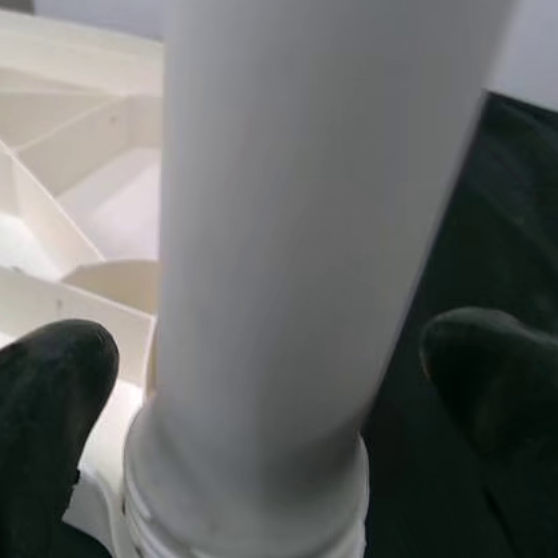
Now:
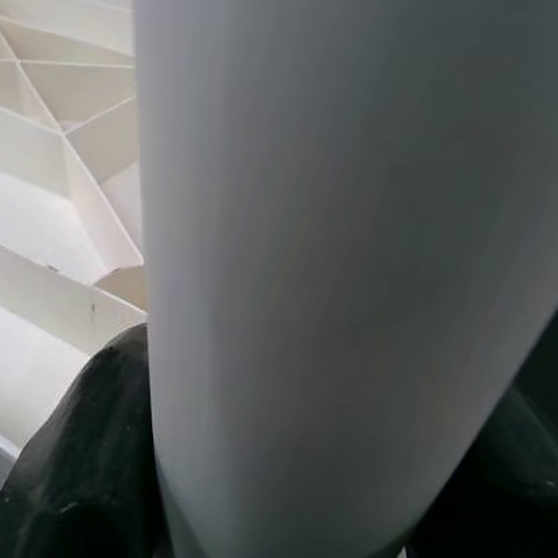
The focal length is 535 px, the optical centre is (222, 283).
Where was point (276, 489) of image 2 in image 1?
[288, 347]
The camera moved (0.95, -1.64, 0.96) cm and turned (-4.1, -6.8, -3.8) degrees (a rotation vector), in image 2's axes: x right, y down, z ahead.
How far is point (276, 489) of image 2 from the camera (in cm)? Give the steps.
In image 1: (288, 347)
Lens distortion: small
Corrected for the turn = (288, 347) rotated by (4.1, 6.8, 3.8) degrees = (350, 316)
Disparity in y = 316 − 489 = -173 px
Pixels from centre = 316 − 283 = 33 px
Depth = (focal length × move down − pixels from centre × move ahead) / disparity = (535 × (-1.64) − 33 × 0.96) / (-173) = (-877.4 − 31.68) / (-173) = -909.08 / (-173) = 5.3 cm
